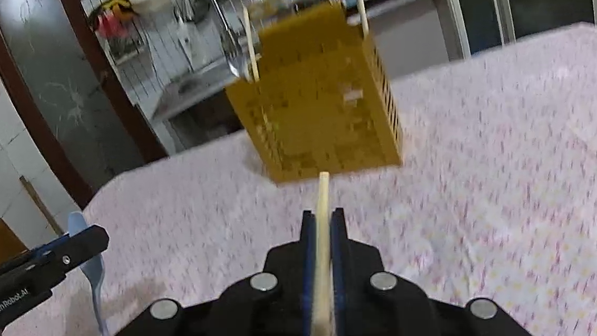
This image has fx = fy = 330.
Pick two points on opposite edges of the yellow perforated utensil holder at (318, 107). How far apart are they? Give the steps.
Real size ≈ 17.9 cm
Opposite edges: (282, 21), (339, 173)
Size in the image = √((339 - 282)² + (173 - 21)²) = 162 px
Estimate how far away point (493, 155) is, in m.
0.27
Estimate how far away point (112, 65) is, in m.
1.29
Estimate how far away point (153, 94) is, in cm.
140.9
